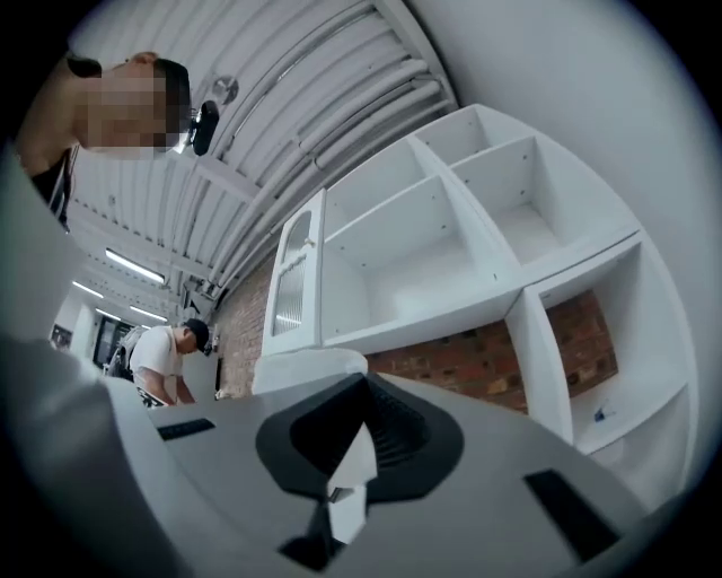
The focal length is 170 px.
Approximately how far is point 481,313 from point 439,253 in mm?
302

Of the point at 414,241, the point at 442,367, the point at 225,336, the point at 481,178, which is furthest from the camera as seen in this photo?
the point at 225,336

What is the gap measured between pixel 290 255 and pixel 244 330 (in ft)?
4.565

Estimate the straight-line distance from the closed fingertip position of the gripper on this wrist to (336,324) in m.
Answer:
0.345

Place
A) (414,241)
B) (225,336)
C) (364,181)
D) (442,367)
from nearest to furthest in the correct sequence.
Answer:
(442,367) < (414,241) < (364,181) < (225,336)

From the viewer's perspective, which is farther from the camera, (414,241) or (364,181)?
(364,181)

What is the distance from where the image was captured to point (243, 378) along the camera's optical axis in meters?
1.226

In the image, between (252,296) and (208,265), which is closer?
(252,296)

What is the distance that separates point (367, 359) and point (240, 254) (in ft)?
6.243

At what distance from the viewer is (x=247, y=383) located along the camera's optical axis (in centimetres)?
114.8

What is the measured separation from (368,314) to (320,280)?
220 millimetres

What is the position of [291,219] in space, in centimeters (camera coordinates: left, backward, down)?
(35.0, -75.1, -34.1)

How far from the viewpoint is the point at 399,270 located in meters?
0.602

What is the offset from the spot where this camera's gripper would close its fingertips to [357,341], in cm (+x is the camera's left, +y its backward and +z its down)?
(0.8, -24.7, 5.6)

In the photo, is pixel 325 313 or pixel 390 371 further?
pixel 390 371

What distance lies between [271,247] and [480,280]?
1.962 m

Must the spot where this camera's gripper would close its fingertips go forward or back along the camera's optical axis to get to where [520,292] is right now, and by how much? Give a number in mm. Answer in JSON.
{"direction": "forward", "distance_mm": 101}

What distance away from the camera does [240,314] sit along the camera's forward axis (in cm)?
171.9

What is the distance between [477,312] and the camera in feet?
0.883

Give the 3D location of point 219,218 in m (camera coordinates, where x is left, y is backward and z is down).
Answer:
(1.767, -1.618, -0.877)

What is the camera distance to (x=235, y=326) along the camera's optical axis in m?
1.741

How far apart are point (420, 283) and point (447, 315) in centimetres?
28.7

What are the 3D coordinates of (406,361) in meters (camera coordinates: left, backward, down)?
(-0.143, -0.540, 0.241)

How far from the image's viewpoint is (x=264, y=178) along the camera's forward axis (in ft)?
4.478

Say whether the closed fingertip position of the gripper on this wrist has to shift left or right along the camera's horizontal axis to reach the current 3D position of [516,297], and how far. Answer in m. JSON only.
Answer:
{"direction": "right", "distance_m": 0.257}

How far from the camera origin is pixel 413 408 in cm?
6.7

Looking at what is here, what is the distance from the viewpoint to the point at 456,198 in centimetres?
32.1
